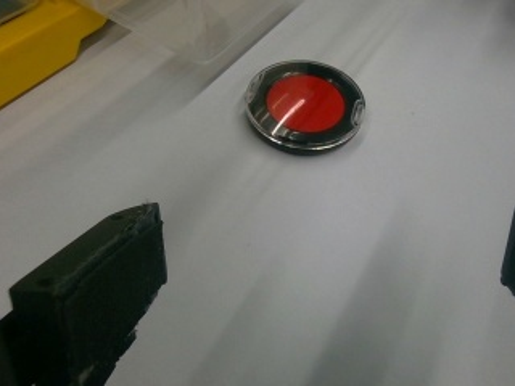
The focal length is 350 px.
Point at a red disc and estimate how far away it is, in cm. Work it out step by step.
Position in the image: (306, 103)
Opposite edges: (267, 103), (343, 103)
Apparent size = 343 - 267 = 76 px
Physical size ~ 4.0 cm
Distance = focal length * physical size / apparent size = 350 * 4.0 / 76 = 18.4 cm
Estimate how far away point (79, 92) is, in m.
0.183
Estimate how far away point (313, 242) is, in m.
0.150
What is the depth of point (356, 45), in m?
0.229
